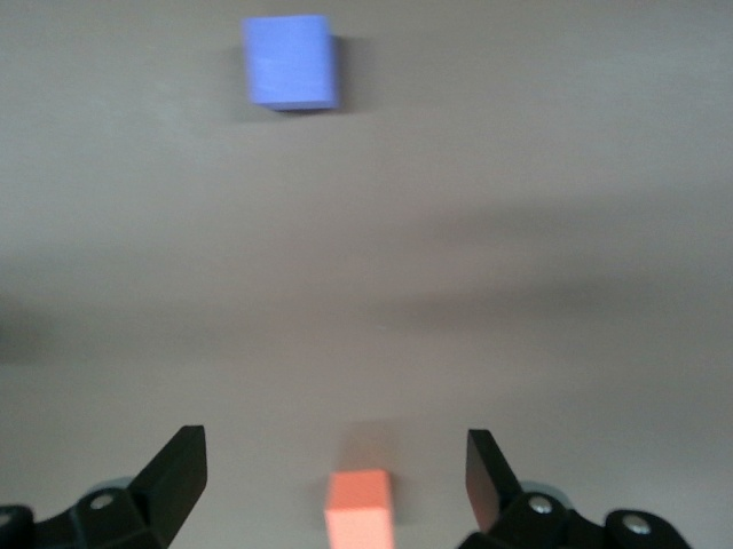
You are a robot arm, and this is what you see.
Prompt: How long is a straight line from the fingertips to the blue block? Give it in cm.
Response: 28.8 cm

